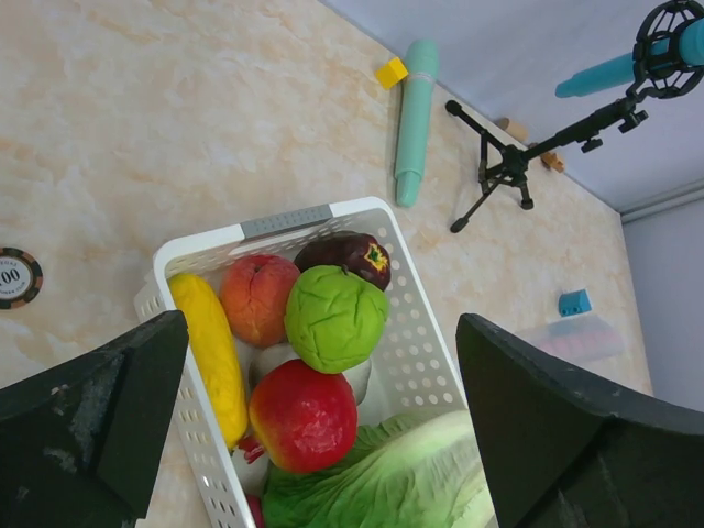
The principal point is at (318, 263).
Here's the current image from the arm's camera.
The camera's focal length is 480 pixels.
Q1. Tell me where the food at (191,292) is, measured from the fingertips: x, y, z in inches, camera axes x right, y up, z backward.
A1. [-3.3, 0.0, -6.4]

